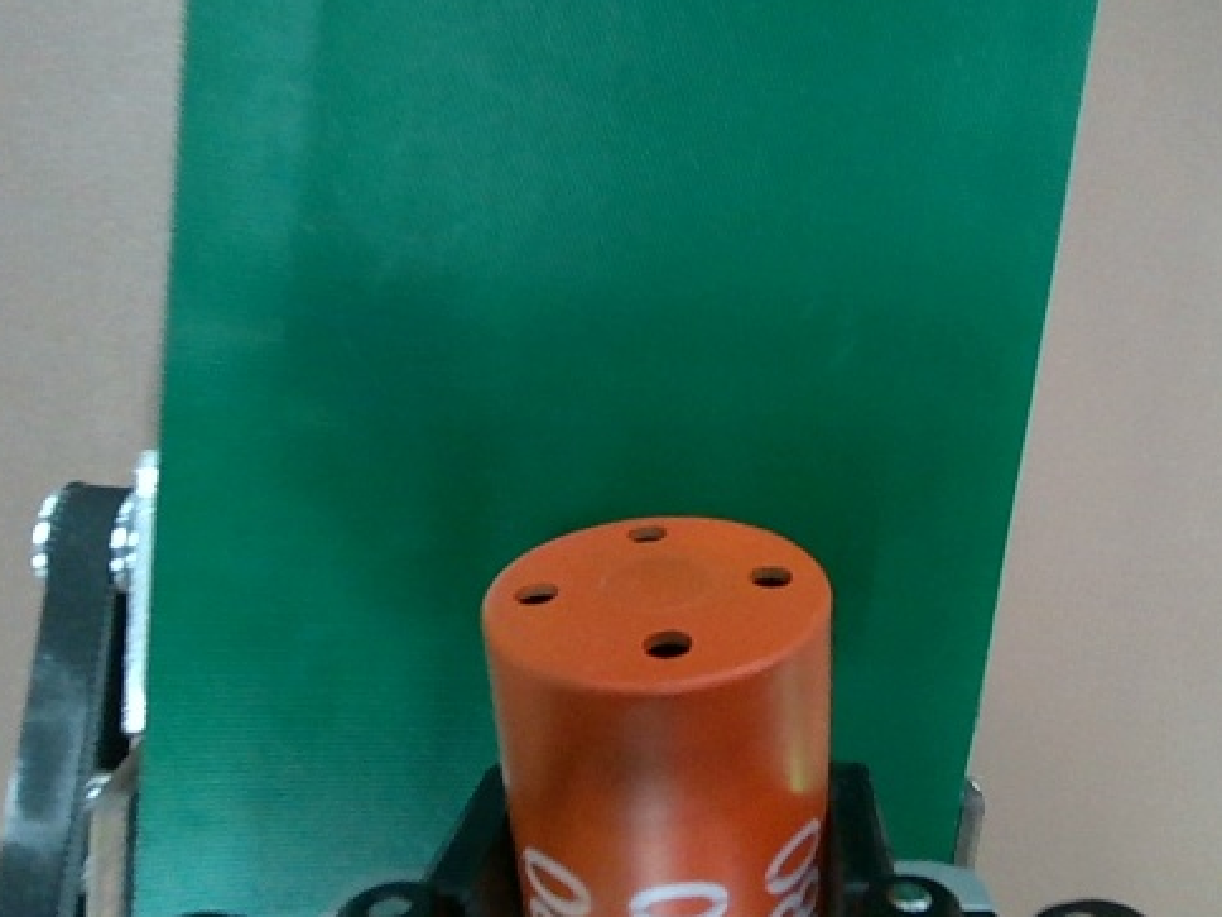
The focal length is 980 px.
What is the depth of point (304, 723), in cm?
16.6
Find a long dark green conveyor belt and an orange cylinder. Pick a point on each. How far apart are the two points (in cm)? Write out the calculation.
Long dark green conveyor belt: pixel (622, 173), depth ≈ 16.1 cm
Orange cylinder: pixel (657, 650), depth ≈ 12.2 cm
Gap across the image ≈ 7.1 cm
Depth gap = 16.1 - 12.2 = 3.9 cm
Distance = √(gap across the image² + depth gap²) = √(7.1² + 3.9²) = 8.1 cm
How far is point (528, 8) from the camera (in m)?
0.154
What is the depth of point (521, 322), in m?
0.161
